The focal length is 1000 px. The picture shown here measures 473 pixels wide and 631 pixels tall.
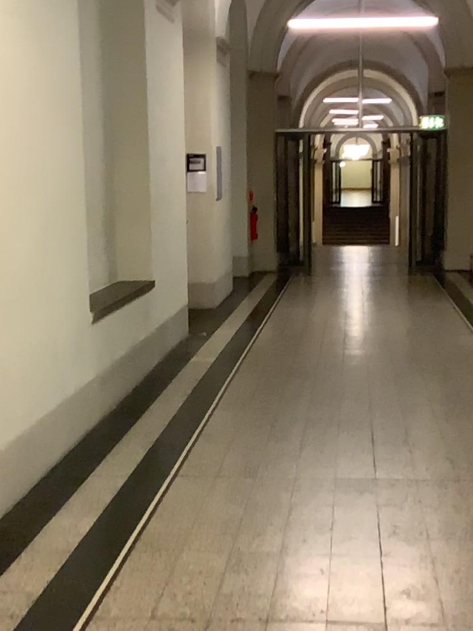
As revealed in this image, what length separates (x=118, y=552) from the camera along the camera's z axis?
400cm

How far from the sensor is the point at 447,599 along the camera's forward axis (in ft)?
11.5

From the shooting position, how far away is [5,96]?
4.53 metres

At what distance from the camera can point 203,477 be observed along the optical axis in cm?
494

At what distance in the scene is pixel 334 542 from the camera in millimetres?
4049

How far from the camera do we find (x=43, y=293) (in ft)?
16.3

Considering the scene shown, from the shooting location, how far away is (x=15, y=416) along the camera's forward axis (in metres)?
4.65

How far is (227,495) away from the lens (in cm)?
465
